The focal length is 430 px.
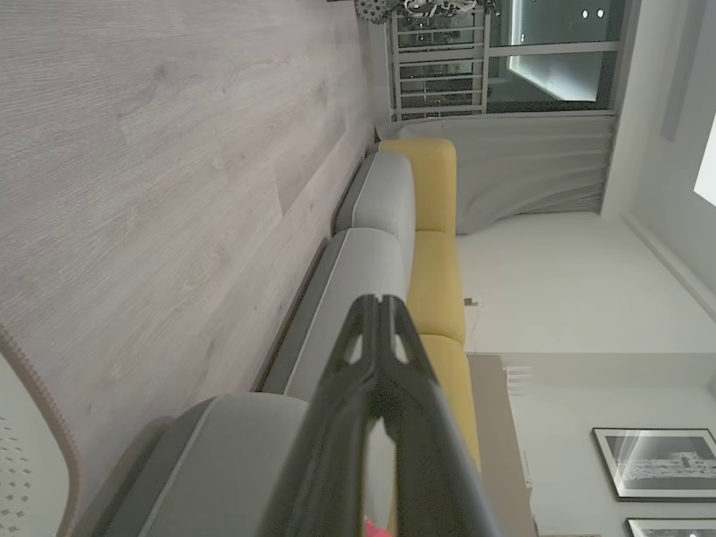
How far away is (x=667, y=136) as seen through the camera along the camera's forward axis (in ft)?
11.289

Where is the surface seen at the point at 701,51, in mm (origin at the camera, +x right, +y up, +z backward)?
(2707, 1721, -3031)

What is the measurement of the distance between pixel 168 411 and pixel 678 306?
125.97 inches

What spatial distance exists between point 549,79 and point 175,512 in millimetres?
4270

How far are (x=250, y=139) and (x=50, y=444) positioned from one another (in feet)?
3.047

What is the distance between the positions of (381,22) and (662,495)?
343.2 cm

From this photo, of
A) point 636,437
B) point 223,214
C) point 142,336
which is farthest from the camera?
point 636,437

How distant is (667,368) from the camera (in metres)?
2.444

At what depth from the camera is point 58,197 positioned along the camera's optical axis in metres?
0.582

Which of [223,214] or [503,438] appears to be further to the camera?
[503,438]

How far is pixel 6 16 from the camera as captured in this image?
0.501m

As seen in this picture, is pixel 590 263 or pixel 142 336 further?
pixel 590 263

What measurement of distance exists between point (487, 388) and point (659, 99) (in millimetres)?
3155

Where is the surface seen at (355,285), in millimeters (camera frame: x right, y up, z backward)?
(-8, -59, -1512)

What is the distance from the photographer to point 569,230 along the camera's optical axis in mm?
3762

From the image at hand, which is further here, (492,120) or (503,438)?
(492,120)

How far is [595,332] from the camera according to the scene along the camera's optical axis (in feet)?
8.435

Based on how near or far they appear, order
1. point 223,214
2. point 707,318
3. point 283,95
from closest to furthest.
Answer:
point 223,214, point 283,95, point 707,318

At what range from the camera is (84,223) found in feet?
2.058

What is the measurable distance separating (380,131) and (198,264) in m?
3.000

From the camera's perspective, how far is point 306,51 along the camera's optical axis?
169.5 cm

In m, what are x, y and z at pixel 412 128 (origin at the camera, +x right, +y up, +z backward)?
(0.466, 1.207, -3.600)

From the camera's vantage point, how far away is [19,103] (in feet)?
1.721
